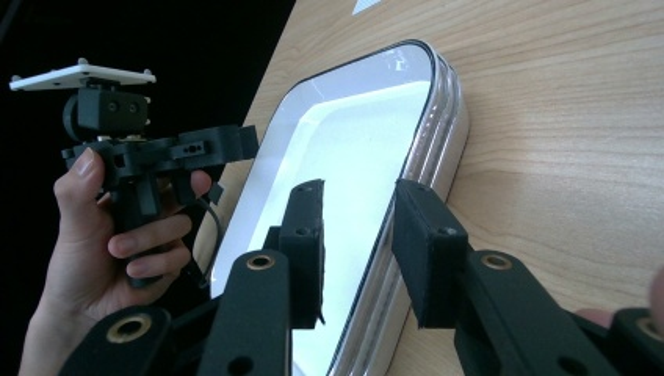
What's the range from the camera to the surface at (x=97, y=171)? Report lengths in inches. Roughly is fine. 8
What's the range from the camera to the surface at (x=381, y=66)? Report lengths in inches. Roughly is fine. 6
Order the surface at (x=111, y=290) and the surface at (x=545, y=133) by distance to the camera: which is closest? surface at (x=545, y=133)
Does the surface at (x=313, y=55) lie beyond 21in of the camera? No
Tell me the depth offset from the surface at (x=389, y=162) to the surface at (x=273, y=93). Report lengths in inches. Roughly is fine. 8
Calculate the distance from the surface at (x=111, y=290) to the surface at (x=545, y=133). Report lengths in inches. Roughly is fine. 12
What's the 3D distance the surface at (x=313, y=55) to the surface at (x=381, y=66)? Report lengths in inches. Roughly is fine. 6
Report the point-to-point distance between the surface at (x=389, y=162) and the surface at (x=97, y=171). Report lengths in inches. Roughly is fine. 7
